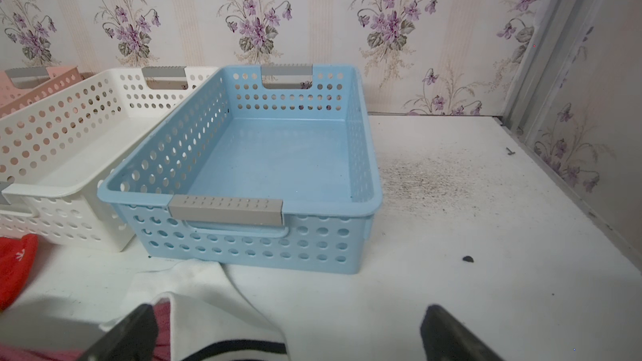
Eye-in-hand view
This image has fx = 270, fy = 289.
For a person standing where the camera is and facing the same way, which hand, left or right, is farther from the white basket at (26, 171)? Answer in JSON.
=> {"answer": "right"}
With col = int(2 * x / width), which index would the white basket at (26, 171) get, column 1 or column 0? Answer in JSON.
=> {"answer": "column 0"}
